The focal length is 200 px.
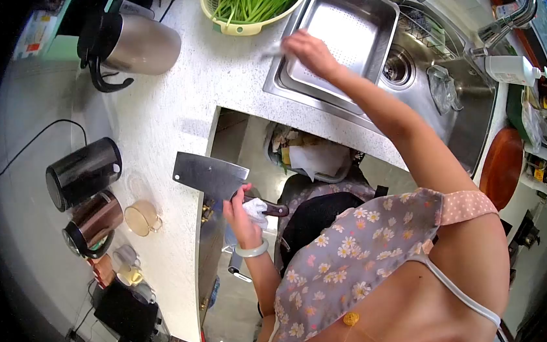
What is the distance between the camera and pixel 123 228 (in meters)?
0.599

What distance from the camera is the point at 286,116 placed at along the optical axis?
1.460ft

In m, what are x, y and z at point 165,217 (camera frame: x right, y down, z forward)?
(-0.348, 0.144, 0.559)

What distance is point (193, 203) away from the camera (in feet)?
1.745

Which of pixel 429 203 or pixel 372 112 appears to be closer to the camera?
pixel 429 203

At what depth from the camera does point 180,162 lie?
41.7 centimetres

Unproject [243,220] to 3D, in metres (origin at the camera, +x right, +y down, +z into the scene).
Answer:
(-0.061, 0.099, 0.391)

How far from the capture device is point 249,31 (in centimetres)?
32.2

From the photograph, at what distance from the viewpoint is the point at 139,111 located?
17.94 inches

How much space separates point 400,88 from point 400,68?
12.7cm

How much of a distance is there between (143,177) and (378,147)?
67.8cm

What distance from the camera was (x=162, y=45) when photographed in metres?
0.383

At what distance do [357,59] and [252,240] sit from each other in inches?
21.77

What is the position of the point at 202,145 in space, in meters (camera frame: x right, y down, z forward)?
(-0.179, -0.064, 0.479)

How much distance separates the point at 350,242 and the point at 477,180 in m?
0.674

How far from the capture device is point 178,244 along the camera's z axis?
590mm

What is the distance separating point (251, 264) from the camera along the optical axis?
1.266 ft

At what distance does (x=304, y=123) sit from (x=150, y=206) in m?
0.513

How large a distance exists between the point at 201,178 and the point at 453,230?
446 millimetres
